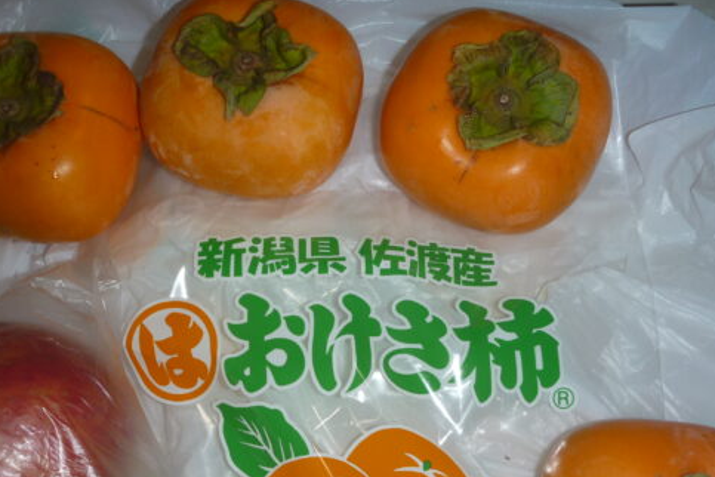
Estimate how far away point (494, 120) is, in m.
0.248
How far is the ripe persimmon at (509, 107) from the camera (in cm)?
27.3
